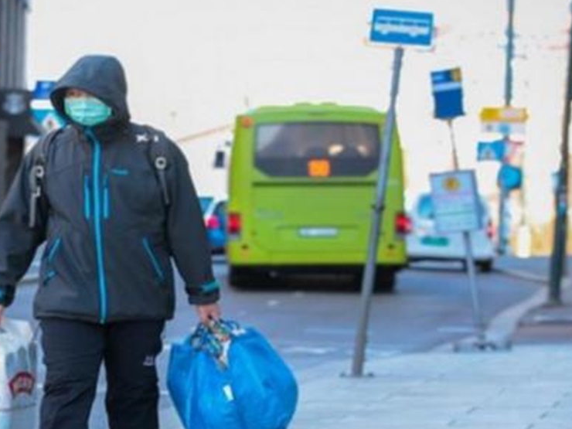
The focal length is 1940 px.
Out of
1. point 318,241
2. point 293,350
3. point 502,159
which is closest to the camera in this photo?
point 293,350

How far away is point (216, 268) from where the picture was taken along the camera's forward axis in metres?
41.3

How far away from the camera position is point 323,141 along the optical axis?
101 feet

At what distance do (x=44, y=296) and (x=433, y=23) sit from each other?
8.55 m

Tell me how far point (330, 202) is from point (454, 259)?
42.5 ft

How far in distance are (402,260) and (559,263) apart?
278 cm

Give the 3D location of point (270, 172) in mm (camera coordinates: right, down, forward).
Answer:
(-249, -657, 30566)

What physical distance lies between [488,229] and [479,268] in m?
1.06

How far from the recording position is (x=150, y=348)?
7080 millimetres

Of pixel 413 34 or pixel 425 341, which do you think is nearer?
pixel 413 34

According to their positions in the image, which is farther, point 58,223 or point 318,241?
point 318,241

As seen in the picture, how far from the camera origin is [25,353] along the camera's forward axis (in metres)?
6.98

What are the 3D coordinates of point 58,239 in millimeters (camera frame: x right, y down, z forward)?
(-817, 89, 6981)

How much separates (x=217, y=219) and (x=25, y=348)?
36.4m

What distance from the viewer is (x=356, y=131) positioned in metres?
30.9

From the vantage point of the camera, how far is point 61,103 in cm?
703

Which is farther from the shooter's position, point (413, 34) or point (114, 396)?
point (413, 34)

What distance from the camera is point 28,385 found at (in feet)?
23.0

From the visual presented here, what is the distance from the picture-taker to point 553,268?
27.8m

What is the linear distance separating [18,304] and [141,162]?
1880 cm

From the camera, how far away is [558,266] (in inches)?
1097

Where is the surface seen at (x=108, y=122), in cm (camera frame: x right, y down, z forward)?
(-64, -33, 699)

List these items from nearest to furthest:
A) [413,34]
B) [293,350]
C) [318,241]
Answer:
[413,34] < [293,350] < [318,241]
